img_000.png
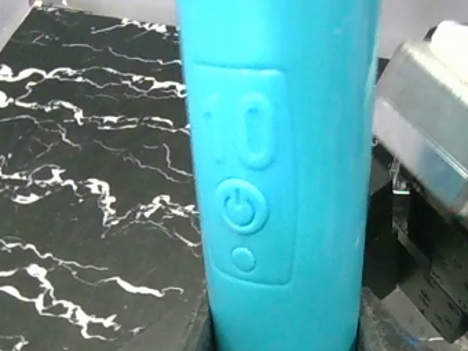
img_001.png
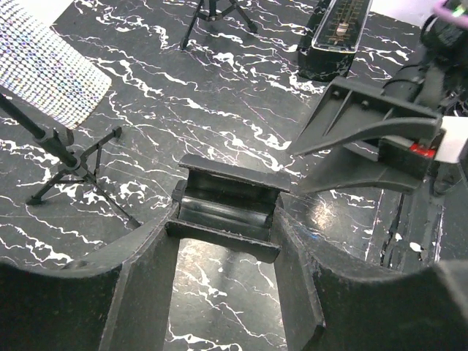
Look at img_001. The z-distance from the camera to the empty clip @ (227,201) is 5.3 in.
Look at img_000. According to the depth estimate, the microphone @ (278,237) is 3.7 in from the camera.
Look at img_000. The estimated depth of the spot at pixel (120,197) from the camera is 22.9 in.
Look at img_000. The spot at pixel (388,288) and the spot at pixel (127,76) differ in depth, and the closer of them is the spot at pixel (388,288).
